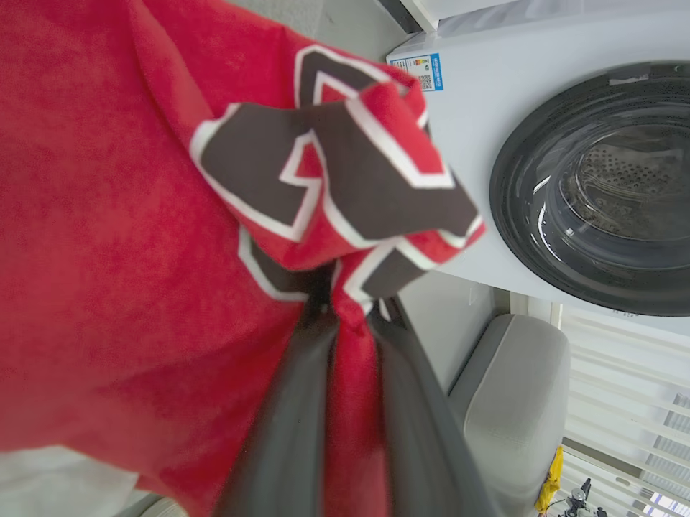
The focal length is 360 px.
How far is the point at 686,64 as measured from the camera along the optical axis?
1.390 feet

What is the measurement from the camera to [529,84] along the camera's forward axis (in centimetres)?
49.7

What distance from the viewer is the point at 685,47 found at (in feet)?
1.415

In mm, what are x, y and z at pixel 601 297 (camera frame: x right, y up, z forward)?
(453, -69, 609)

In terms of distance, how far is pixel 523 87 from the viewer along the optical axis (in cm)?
50.2

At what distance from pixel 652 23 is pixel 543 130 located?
0.182 metres

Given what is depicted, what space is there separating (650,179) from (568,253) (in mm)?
169

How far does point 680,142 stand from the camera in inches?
18.11

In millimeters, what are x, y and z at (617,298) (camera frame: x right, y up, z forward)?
(469, -69, 593)

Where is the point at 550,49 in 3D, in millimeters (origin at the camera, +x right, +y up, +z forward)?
(278, 283, 462)

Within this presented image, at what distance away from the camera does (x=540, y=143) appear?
0.513 m

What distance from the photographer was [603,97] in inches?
17.89

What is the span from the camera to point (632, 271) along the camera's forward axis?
581mm

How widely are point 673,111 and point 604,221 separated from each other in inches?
7.59

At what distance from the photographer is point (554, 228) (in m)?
0.616
